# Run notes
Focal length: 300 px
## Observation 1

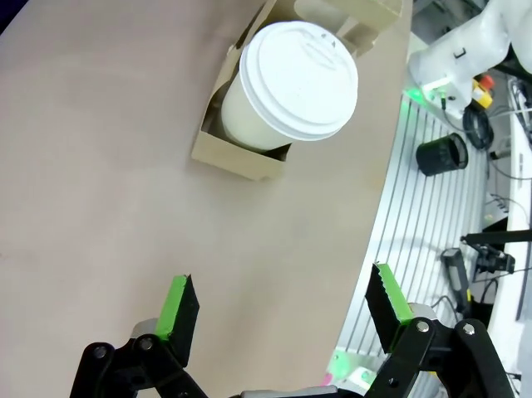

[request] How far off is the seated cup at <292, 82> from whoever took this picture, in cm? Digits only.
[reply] 18
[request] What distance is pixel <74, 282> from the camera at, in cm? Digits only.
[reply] 28
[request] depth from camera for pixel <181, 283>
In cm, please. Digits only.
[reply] 13
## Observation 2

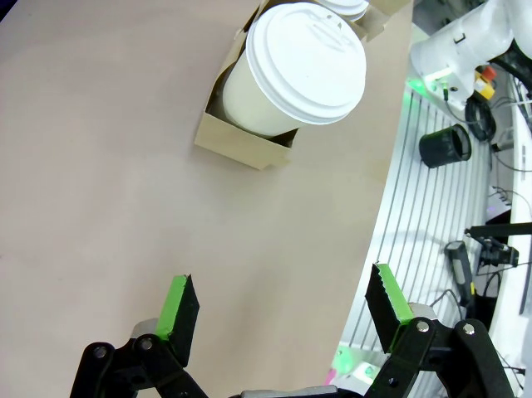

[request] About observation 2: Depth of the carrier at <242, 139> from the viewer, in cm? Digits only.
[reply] 26
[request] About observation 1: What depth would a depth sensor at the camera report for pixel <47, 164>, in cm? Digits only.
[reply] 28
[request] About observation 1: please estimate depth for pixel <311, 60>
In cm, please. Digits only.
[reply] 19
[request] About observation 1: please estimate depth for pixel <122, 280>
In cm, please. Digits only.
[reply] 29
